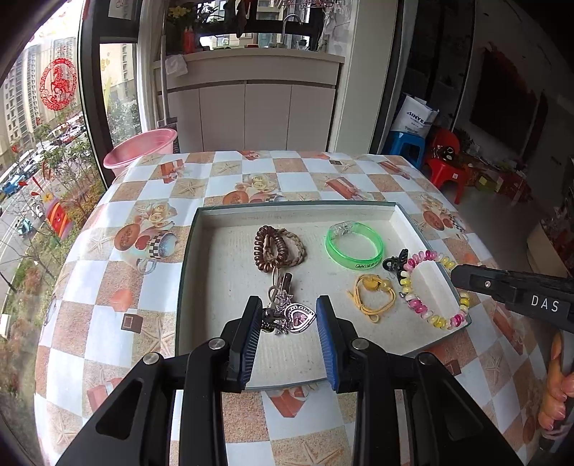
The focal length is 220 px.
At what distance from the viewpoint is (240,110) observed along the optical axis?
1.191 meters

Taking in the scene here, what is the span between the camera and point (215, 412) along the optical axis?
45mm

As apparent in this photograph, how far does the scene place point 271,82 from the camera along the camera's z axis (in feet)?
3.530

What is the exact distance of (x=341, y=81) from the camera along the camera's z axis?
42.36 inches

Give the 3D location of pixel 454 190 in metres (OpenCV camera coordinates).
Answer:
(1.595, -0.530, 1.654)

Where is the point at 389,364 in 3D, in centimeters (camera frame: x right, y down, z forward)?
(3.4, 4.1, 6.2)

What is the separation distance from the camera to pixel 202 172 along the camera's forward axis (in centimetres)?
38.9

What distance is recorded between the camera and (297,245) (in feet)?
0.869

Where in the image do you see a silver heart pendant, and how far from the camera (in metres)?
[300,317], 0.144 metres

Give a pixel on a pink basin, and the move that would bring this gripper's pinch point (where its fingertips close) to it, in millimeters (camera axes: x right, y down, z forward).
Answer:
(140,146), offset (-783, -553, 754)

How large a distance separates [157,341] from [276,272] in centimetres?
14.4

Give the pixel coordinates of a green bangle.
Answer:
(353, 245)

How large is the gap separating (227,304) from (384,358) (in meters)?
0.174

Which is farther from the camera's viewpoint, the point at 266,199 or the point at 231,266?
the point at 266,199

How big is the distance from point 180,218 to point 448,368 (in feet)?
1.304

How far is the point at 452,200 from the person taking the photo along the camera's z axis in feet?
5.108

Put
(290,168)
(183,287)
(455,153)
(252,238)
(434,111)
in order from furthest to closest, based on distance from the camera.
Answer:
1. (455,153)
2. (434,111)
3. (290,168)
4. (252,238)
5. (183,287)

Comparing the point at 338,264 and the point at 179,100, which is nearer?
the point at 338,264

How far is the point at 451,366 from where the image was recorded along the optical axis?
170mm

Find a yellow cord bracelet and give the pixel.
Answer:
(373, 294)

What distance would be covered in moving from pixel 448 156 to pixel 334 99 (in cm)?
112.7

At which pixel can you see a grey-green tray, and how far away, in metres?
[187, 272], 0.197 metres
